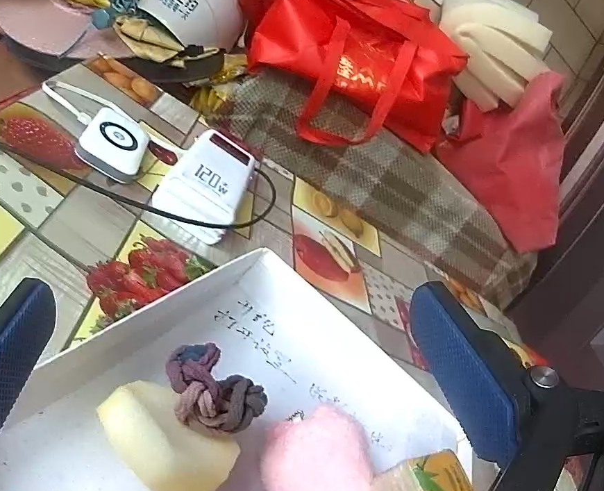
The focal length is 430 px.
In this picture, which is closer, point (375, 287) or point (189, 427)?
point (189, 427)

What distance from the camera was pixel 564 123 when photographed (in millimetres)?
929

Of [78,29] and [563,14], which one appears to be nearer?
[78,29]

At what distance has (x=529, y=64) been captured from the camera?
0.704 metres

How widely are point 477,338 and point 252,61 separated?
63.3 cm

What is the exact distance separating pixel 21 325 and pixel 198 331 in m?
0.193

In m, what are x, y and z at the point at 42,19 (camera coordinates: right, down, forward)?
(-0.434, -0.372, 0.549)

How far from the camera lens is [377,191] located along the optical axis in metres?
0.756

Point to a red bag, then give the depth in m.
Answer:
(348, 63), 0.629 m

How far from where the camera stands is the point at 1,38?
572 mm

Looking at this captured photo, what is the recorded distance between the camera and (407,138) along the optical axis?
29.16 inches

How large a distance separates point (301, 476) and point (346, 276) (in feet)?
0.998

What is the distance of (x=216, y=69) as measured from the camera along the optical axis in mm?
699

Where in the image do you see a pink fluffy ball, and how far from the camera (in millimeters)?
[316,469], 197 millimeters

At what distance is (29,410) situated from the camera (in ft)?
0.495

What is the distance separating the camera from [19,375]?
0.264ft

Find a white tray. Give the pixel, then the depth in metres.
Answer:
(273, 291), 0.335 metres

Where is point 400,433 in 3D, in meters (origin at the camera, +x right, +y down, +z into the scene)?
(0.085, 0.157, 0.325)

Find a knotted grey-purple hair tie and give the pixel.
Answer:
(214, 394)

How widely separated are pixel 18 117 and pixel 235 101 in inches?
16.82

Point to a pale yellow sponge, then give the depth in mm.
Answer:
(166, 450), 152 mm

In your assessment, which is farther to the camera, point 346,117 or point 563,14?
point 563,14
